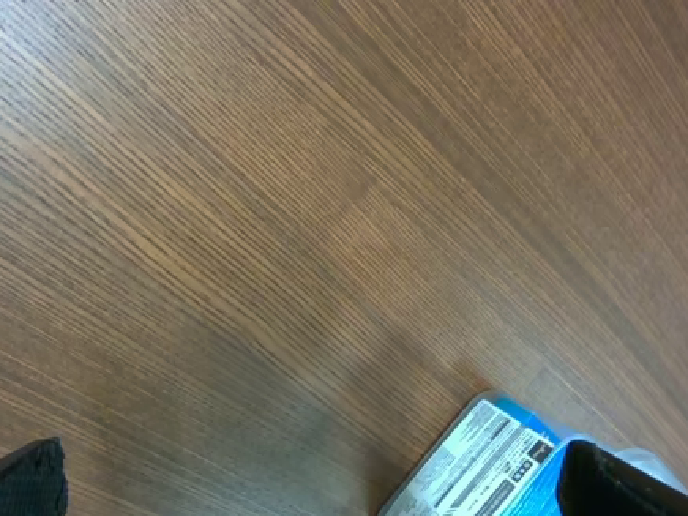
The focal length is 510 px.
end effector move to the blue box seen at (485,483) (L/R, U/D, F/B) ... Right by 8.9 centimetres / down by 13.8 centimetres / forward by 12.3 centimetres.
